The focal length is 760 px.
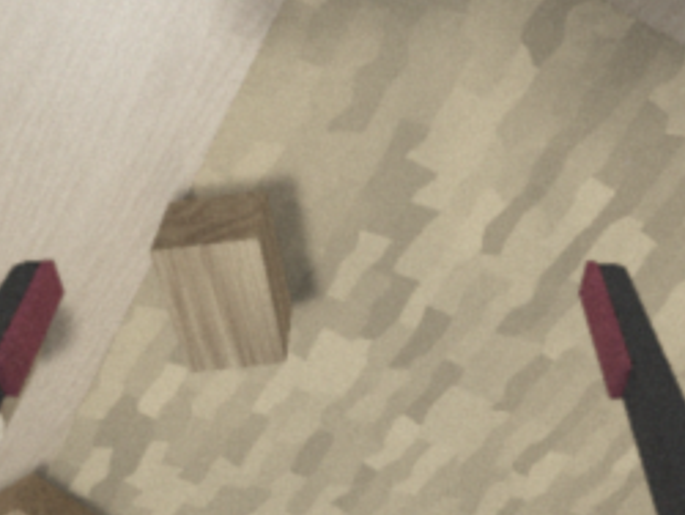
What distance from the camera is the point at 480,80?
21.3 cm

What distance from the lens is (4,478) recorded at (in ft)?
1.047

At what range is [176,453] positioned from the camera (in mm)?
306

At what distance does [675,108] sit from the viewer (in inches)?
8.54

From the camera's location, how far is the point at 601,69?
0.689 ft

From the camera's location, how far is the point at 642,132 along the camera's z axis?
0.728 ft

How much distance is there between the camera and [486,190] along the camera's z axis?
0.235 metres
